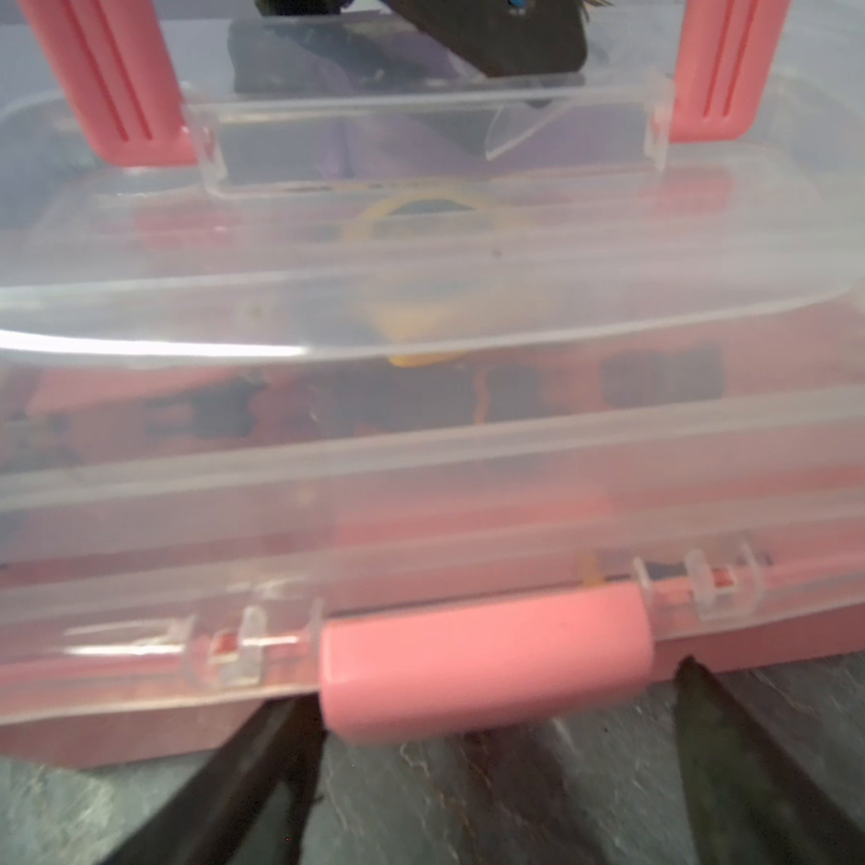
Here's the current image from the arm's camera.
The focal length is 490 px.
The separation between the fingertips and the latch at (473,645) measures 3 cm.
